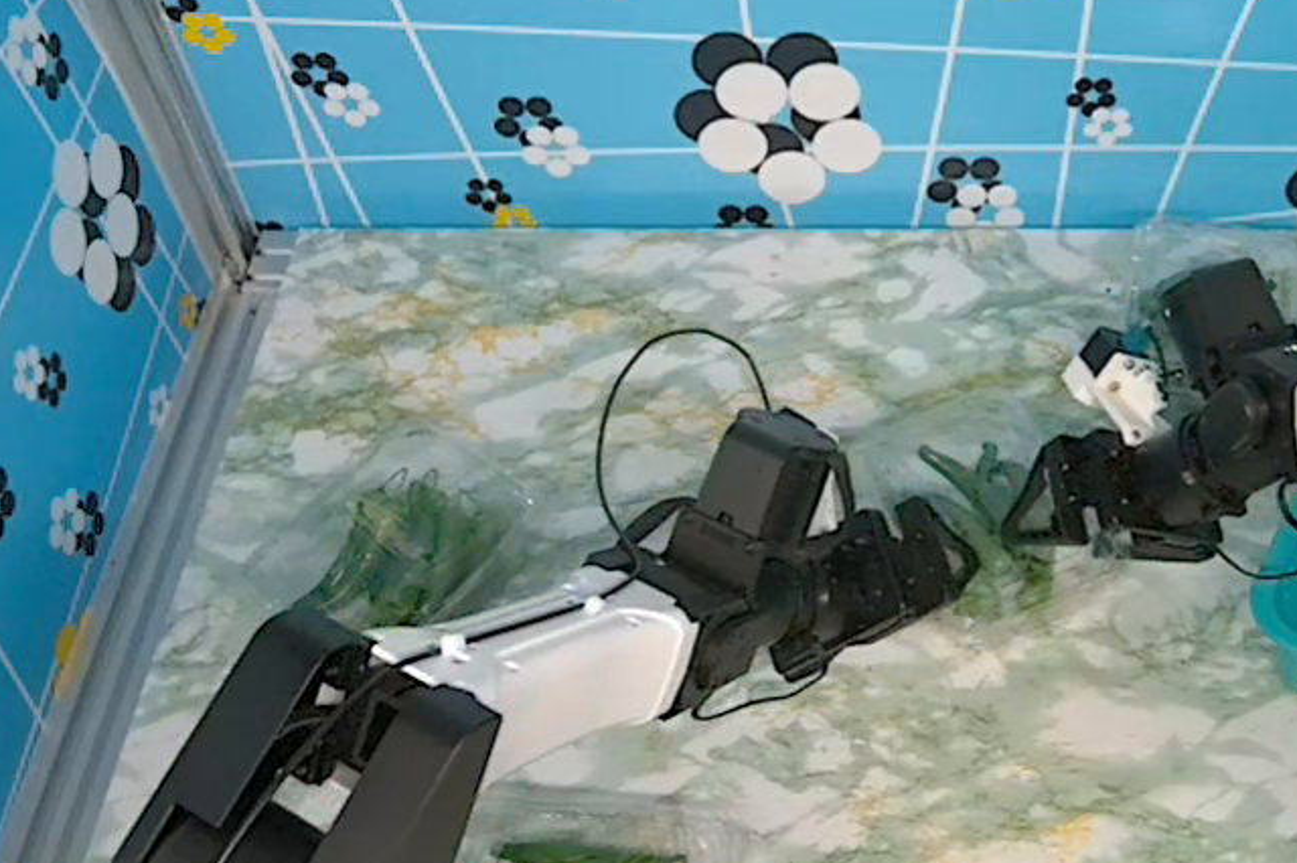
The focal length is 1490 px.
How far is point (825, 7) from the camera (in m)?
1.102
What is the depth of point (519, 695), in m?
0.557
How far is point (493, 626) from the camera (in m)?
0.593
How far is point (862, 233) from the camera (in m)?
1.234
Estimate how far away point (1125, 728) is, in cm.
96.2
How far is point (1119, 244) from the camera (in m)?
1.232
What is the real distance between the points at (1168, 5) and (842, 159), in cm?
28.2
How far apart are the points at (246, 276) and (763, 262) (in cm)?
42.8
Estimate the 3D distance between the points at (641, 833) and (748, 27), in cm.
58.1
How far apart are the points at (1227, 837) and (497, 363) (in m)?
0.628
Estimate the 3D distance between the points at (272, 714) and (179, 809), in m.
0.042
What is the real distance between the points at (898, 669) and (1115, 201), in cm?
46.2
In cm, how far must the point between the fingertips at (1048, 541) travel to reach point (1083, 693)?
10.1
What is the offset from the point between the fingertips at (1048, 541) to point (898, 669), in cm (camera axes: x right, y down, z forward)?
-10.0, 8.4, -0.5
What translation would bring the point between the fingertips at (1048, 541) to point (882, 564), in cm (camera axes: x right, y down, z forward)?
-11.4, -0.5, -15.7
